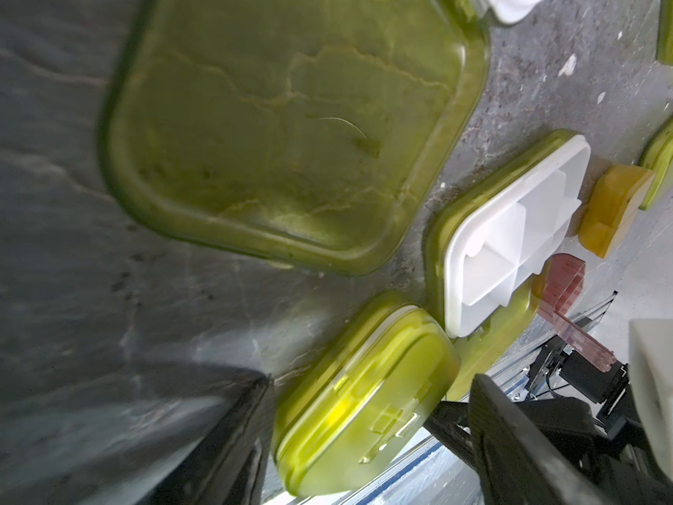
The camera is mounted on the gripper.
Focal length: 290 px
Operator: How far across, left or right, is the small amber box near (615, 207) from the jaws? In centimeters, please. Positive means right.
Robot: 17.3
Operator: How much left-right adjustment before the fingers are lined up with the open pill box near (519, 234)? In centimeters, please. Positive means right.
Robot: 6.1
Operator: How far are you from the shut pill box near (350, 417)? Measure from the fingertips. In centimeters, please.
Robot: 0.9
Operator: Up or down, in the image from the gripper's camera, to point the fingers at the open pill box near (519, 234)?
Robot: up
